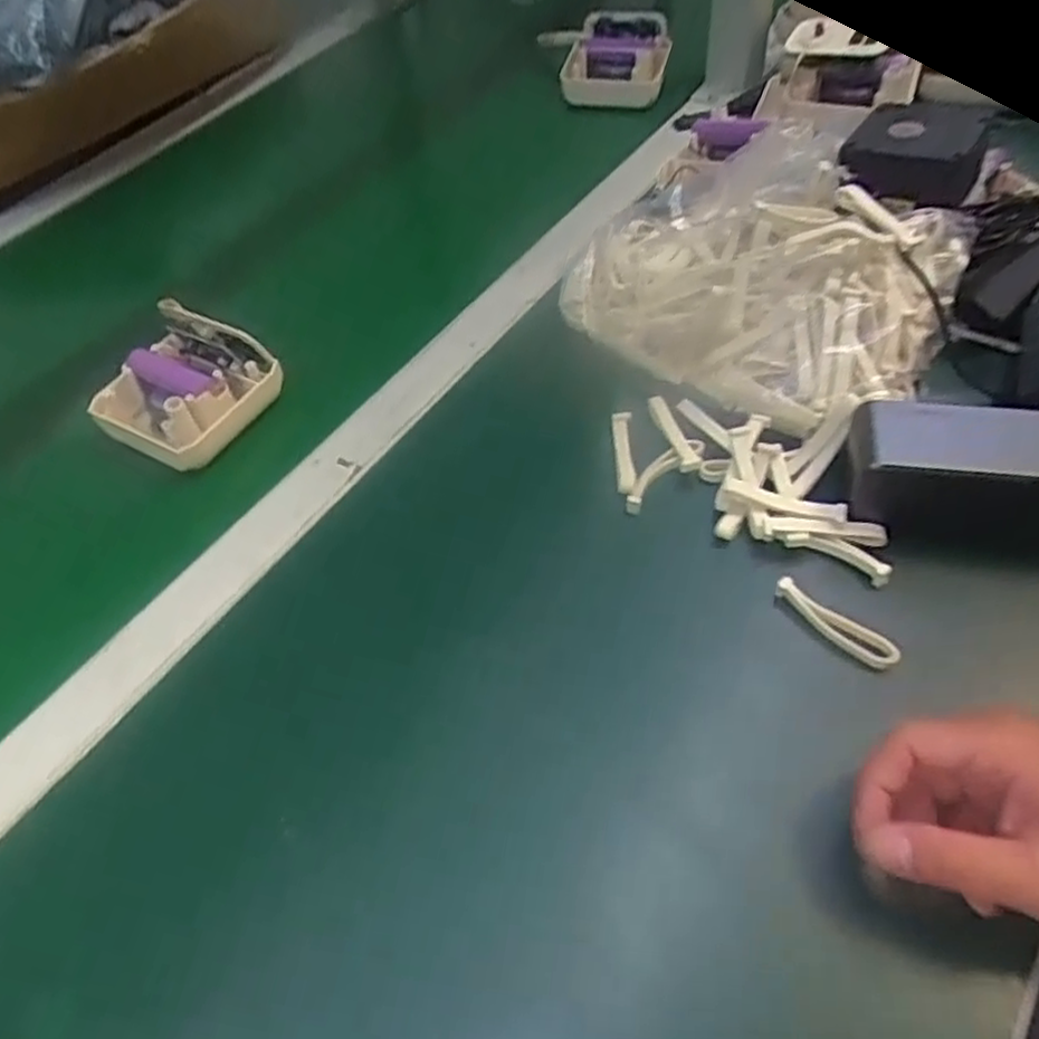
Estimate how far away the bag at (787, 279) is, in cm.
52.4
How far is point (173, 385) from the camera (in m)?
0.50
